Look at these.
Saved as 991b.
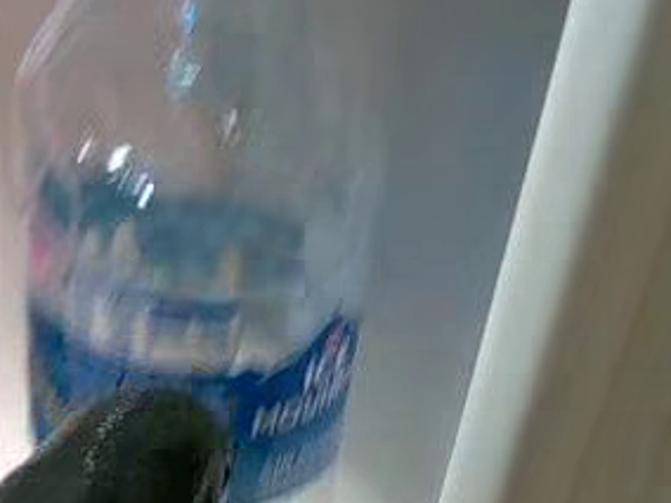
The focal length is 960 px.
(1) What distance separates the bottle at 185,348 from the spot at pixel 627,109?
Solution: approx 3 in
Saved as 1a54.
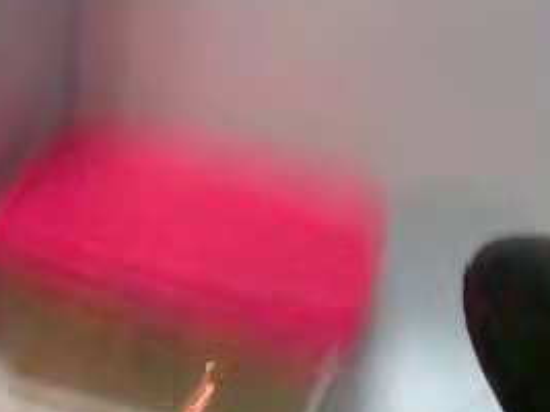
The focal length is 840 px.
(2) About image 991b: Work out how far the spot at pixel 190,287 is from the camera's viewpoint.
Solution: Roughly 6 in from the viewpoint.
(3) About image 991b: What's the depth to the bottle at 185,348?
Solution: Estimated at 7 in.
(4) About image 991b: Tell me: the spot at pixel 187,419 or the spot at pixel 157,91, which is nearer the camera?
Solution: The spot at pixel 187,419, by the look of it.
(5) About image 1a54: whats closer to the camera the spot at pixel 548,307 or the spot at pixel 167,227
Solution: Going with the spot at pixel 548,307.
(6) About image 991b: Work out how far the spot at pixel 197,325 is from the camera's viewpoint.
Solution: Somewhere near 7 in.
